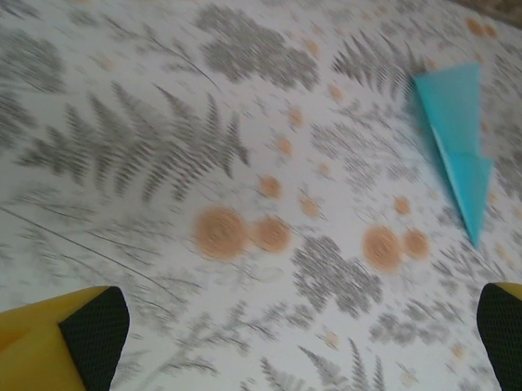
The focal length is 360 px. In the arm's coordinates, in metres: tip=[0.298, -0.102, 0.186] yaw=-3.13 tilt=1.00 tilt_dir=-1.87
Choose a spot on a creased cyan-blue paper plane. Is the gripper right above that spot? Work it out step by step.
Creased cyan-blue paper plane: at (449, 92)
Going straight down, the gripper lands at: (184, 334)
Error right in the image ~ 0.247 m
Error up in the image ~ 0.245 m
Image right, in the arm's axes = (cos(yaw), sin(yaw)) = (cos(-3.13), sin(-3.13)) = (-1.000, -0.012)
Image up, in the arm's axes = (-sin(yaw), cos(yaw)) = (0.012, -1.000)
Move = error right * image right + error up * image up = 0.247 * (-1.000, -0.012) + 0.245 * (0.012, -1.000) = (-0.244, -0.248) m
New position = tip + move = (0.298, -0.102) + (-0.244, -0.248) = (0.054, -0.350) m
Distance to move = sqrt((-0.244)**2 + (-0.248)**2) = 0.348 m
Lined up (within 0.02 m)? 0.348 >= 0.02, so no
